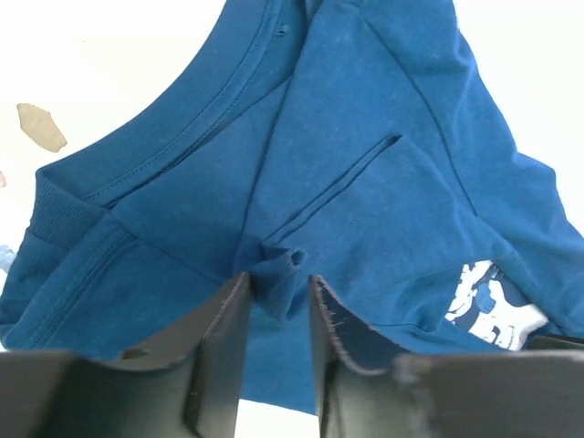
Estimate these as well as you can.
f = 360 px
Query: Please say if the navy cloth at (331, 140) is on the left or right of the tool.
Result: Horizontally, the navy cloth at (331, 140) is offset from the gripper to the right.
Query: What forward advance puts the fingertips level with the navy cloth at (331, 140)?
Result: Counting only the direction the gripper points, the navy cloth at (331, 140) is ahead of the jaw tips by 82 millimeters.
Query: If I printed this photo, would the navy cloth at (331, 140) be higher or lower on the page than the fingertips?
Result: The navy cloth at (331, 140) is higher in the photo.
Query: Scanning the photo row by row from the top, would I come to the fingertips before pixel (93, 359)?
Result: Yes.
